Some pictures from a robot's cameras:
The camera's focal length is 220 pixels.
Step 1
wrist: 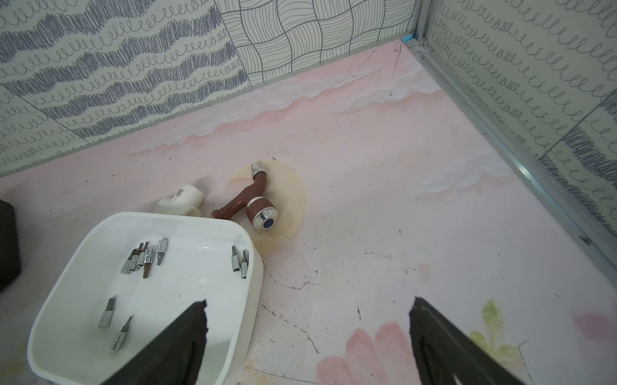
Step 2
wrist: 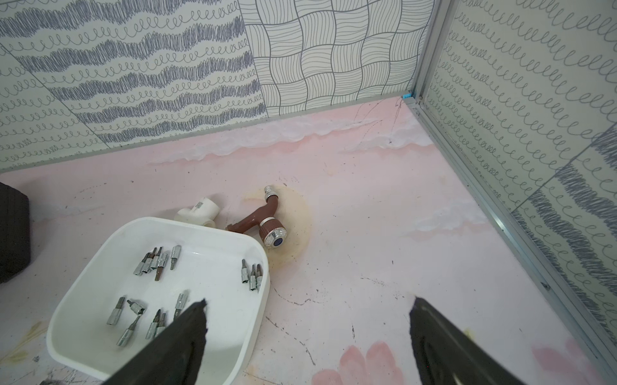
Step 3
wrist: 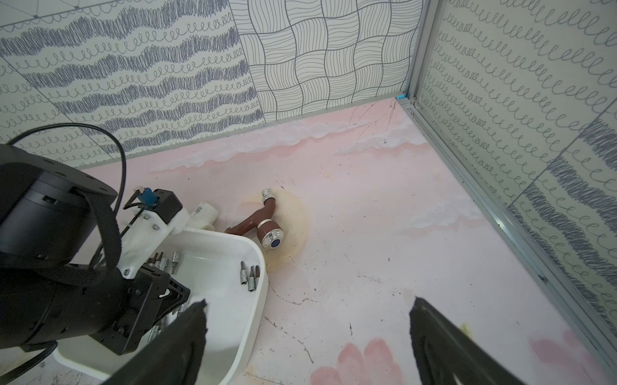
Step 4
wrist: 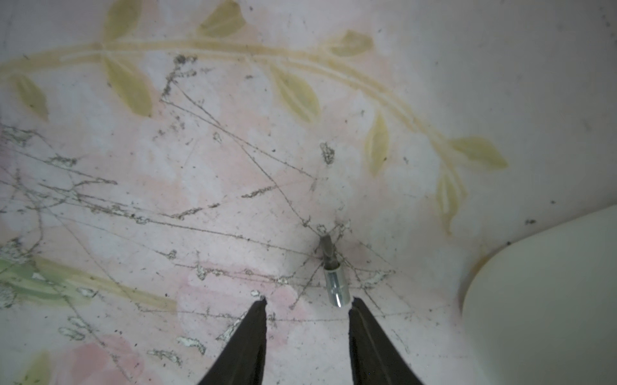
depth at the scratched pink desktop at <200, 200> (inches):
4.3
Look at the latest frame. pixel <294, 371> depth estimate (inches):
5.0
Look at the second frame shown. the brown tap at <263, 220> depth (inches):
13.6
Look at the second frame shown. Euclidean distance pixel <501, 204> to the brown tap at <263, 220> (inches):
17.0
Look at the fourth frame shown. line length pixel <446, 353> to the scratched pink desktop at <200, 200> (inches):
6.1
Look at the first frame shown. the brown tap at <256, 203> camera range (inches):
11.5
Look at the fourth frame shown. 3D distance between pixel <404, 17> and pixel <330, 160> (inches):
2.5
